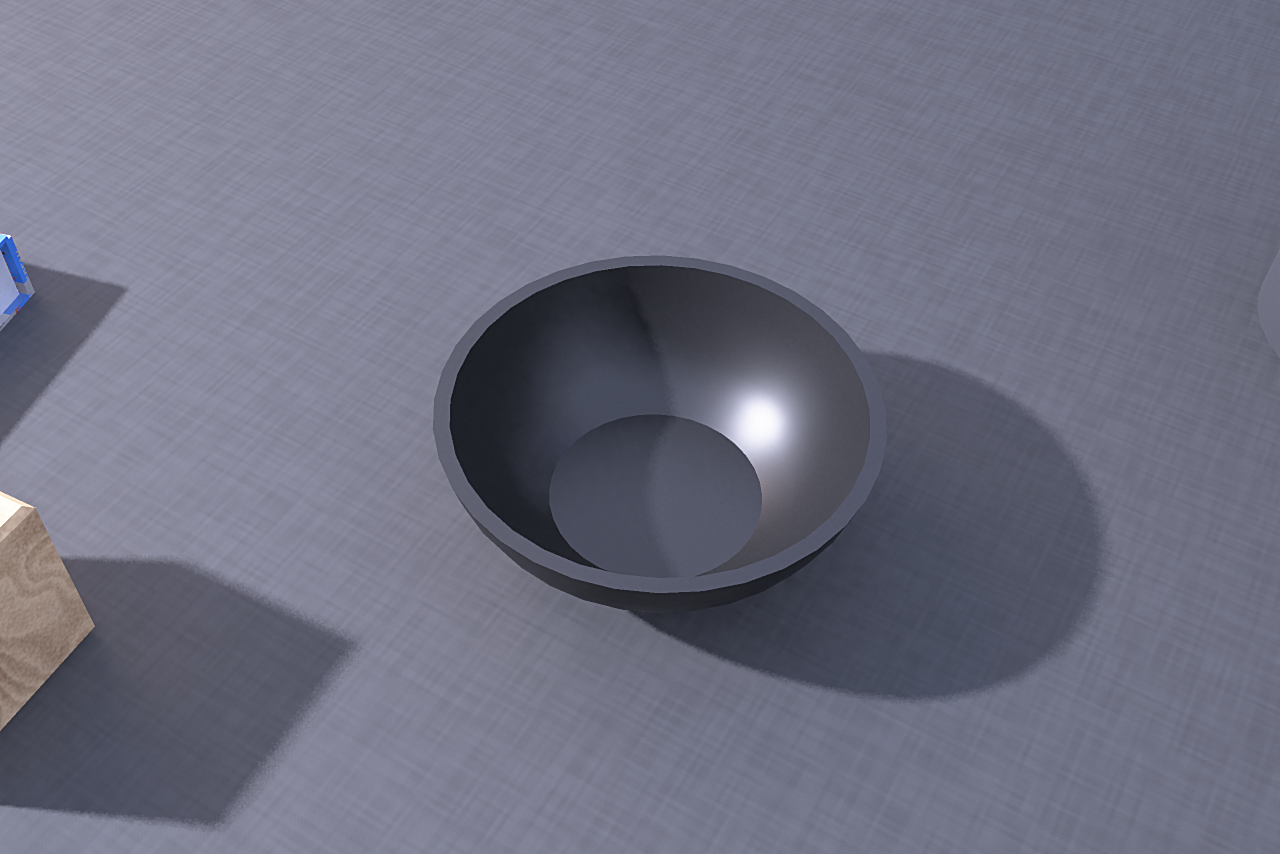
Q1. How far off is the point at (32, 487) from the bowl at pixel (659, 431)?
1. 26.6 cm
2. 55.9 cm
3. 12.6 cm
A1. 3. 12.6 cm

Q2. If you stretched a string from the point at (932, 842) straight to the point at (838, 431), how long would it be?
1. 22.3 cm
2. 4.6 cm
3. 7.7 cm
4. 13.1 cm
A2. 3. 7.7 cm

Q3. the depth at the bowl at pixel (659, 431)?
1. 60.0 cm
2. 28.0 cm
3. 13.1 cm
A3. 2. 28.0 cm

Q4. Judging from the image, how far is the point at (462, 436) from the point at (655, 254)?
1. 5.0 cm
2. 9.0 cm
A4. 2. 9.0 cm

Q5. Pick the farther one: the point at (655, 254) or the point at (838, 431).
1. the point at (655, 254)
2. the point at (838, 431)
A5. 1. the point at (655, 254)

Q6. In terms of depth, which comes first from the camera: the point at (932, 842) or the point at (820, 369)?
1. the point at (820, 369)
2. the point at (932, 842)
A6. 2. the point at (932, 842)

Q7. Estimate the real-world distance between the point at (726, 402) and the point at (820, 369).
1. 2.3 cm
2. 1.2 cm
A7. 1. 2.3 cm

